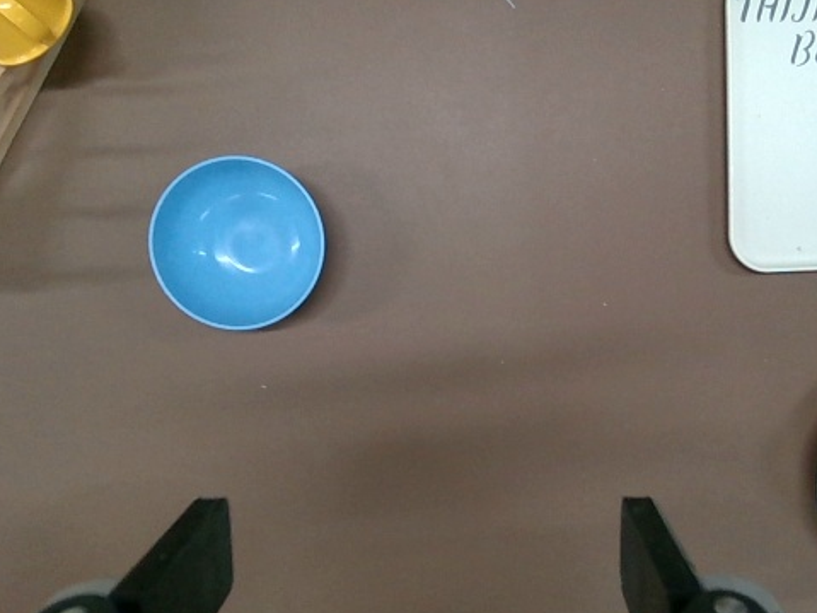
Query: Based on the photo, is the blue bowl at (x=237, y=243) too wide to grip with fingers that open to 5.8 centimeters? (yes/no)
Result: yes
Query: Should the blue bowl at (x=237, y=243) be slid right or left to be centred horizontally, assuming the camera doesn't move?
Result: right
